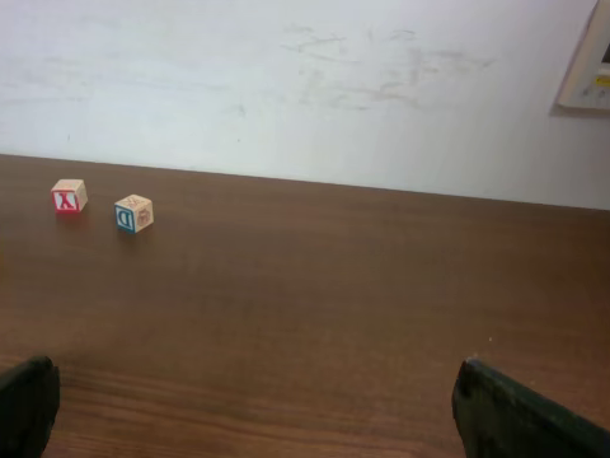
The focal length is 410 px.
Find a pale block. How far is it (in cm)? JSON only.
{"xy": [70, 196], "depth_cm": 49.1}
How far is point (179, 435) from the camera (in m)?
0.26
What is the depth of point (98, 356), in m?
0.31
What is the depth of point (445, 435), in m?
0.27
